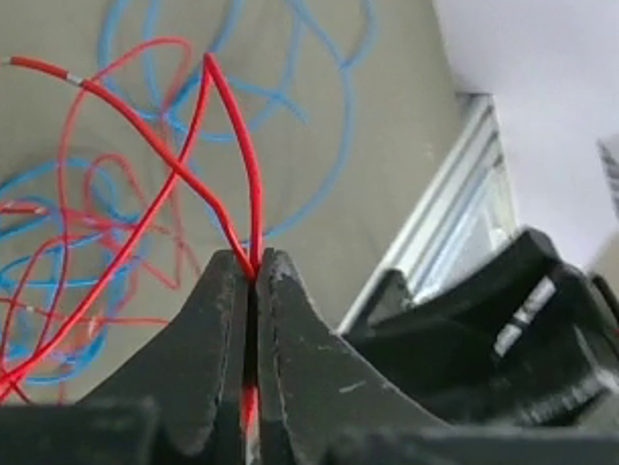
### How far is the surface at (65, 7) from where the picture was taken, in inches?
roughly 13.5 inches

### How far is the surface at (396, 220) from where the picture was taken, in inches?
roughly 25.3 inches

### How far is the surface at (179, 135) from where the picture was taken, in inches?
roughly 16.5 inches

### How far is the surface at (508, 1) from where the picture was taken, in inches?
roughly 25.7 inches

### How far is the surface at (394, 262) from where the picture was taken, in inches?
roughly 25.6 inches

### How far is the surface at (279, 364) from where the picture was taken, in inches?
roughly 3.6 inches

